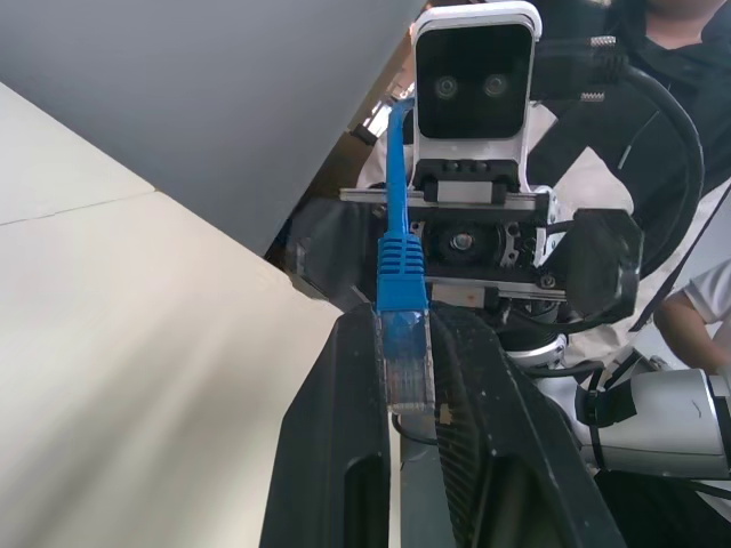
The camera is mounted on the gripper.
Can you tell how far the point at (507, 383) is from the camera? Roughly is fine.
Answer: 7 cm
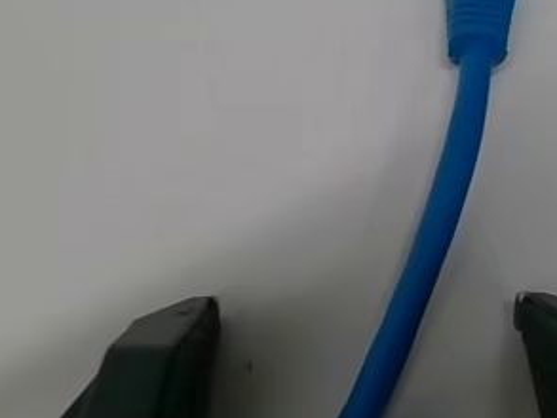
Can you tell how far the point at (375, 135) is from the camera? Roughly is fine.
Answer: 11 cm
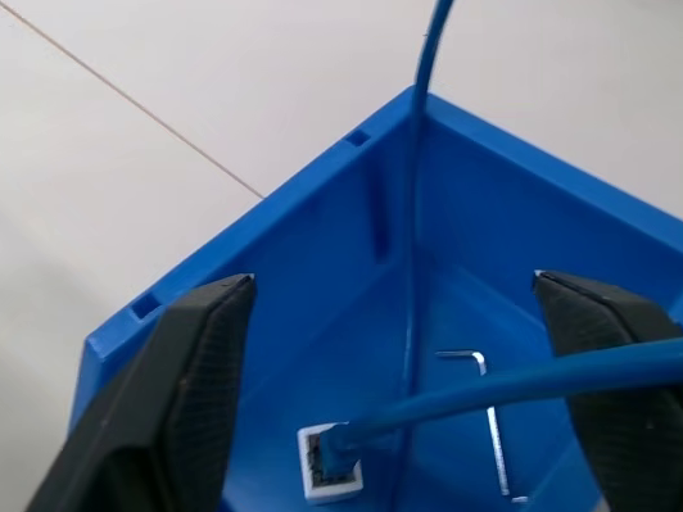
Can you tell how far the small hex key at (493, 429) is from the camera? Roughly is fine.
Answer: 19 cm
